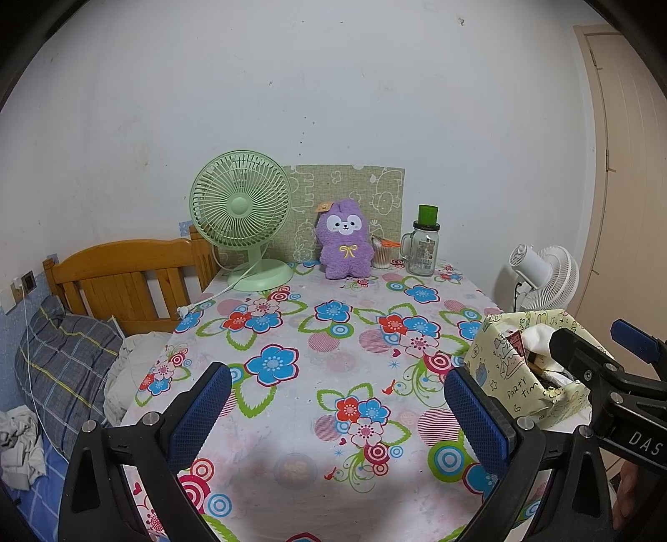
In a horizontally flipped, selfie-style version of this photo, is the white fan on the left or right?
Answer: left
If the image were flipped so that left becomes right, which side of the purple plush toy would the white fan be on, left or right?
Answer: left
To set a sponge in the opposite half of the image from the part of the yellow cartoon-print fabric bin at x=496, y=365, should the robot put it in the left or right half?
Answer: left
